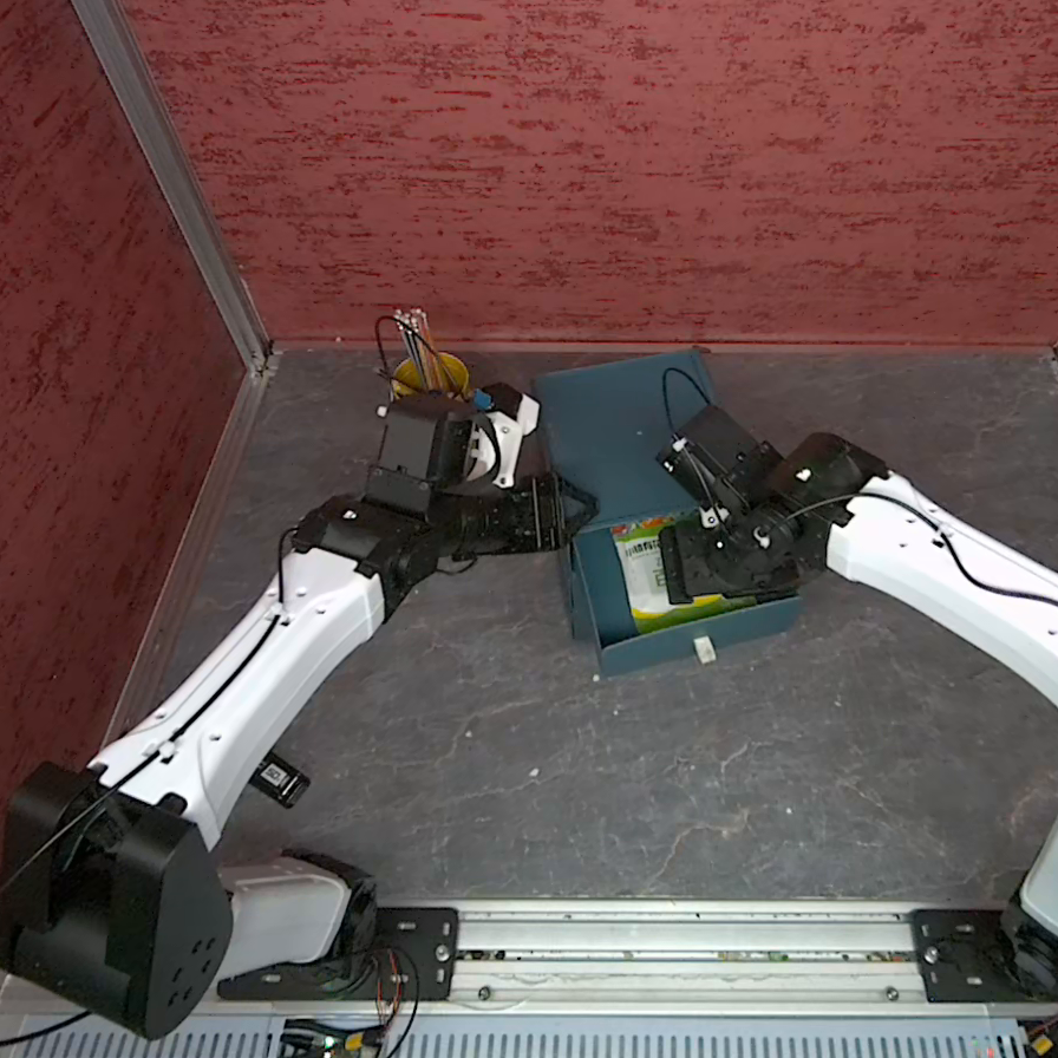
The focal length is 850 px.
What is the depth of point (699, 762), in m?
0.867
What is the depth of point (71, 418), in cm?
86.5
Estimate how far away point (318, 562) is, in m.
0.552
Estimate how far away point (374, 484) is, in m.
0.629
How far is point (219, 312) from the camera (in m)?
1.180
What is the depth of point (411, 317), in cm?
102.3
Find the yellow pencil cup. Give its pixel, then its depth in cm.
(444, 371), 107.9 cm
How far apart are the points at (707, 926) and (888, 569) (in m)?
0.456
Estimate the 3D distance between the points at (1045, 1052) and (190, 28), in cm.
126.7
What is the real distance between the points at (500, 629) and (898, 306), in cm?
71.1
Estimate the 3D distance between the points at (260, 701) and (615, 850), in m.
0.466
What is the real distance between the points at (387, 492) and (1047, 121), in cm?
86.2
